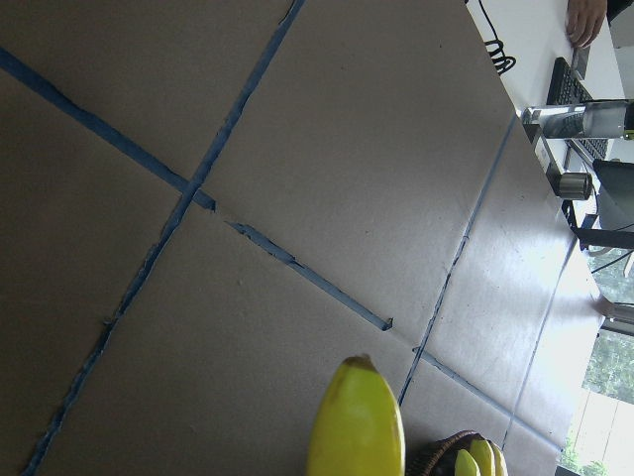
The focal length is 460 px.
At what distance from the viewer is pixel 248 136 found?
380 mm

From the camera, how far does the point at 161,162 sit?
0.331 m

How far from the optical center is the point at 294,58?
0.401 meters

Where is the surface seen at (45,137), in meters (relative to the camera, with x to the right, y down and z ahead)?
(-0.165, -0.063, 0.278)

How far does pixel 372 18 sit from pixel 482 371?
56.7 cm

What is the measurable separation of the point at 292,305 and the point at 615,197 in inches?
35.32

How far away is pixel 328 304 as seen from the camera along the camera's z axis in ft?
1.556

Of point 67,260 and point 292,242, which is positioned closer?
point 67,260

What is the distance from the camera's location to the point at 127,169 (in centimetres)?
31.5

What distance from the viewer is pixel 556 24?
0.997m

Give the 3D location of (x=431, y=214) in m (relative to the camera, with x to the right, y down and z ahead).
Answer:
(0.145, -0.033, 0.586)

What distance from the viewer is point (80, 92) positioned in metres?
0.289

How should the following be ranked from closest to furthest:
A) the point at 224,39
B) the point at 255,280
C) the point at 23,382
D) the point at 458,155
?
1. the point at 23,382
2. the point at 224,39
3. the point at 255,280
4. the point at 458,155

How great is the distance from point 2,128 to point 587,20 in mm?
1190

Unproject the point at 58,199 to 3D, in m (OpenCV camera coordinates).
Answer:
(-0.162, -0.026, 0.288)

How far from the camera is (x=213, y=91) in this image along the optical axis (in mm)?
352

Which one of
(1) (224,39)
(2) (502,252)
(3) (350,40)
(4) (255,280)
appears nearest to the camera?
(1) (224,39)

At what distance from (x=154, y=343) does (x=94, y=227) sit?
3.87 inches

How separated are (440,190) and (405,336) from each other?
191mm

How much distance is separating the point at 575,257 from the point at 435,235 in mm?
577

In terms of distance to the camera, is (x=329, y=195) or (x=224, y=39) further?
(x=329, y=195)

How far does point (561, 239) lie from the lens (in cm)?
92.9

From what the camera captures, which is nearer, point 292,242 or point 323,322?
point 292,242
